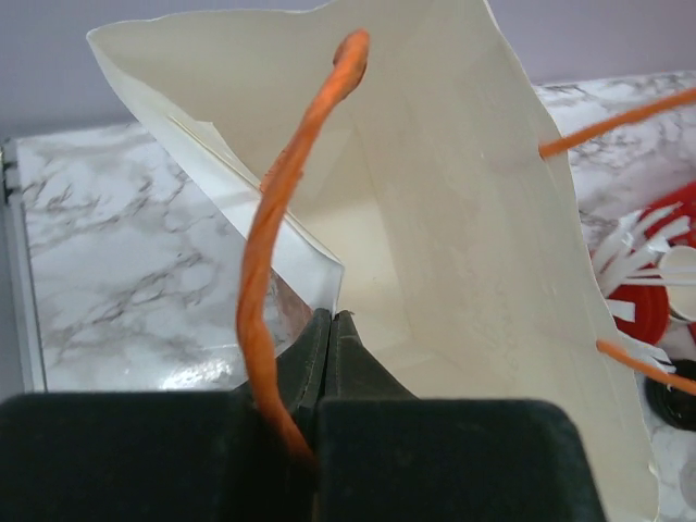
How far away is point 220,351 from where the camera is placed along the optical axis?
455mm

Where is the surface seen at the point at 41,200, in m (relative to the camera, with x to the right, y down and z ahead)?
(-0.328, -0.069, 0.447)

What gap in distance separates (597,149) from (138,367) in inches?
26.89

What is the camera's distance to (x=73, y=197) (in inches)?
17.88

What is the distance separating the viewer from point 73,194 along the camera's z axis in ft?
1.493

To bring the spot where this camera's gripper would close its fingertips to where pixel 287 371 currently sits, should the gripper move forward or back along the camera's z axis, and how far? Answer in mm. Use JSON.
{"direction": "back", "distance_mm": 59}

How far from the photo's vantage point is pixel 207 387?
1.457 ft

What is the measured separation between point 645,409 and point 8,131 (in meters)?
0.838

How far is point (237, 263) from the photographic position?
479 mm

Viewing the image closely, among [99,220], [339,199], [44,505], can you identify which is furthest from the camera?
[99,220]

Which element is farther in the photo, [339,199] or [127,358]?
[127,358]

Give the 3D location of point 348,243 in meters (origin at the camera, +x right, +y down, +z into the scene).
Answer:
(-0.002, -0.019, 0.343)

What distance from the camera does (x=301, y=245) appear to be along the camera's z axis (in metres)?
0.158

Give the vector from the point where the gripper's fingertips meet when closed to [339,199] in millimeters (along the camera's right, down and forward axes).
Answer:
(-2, -71, 188)

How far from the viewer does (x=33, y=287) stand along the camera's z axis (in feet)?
1.415

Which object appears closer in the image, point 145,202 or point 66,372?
point 66,372

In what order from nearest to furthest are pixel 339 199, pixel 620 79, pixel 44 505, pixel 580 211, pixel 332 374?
1. pixel 44 505
2. pixel 332 374
3. pixel 339 199
4. pixel 580 211
5. pixel 620 79

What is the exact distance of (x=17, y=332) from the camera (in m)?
0.421

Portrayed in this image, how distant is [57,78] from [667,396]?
77.7cm

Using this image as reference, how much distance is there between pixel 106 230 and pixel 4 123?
0.152 meters

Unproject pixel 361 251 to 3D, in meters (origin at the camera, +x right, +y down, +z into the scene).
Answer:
(0.009, -0.012, 0.345)

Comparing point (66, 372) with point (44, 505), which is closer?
point (44, 505)

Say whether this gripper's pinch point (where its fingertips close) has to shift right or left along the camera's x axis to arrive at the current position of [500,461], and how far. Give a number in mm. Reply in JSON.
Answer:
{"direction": "right", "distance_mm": 17}

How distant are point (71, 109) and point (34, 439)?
531mm

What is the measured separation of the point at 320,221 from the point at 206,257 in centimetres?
19.4

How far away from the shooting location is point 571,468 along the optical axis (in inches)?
1.21

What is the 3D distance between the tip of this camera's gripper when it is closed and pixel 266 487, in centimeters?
9.8
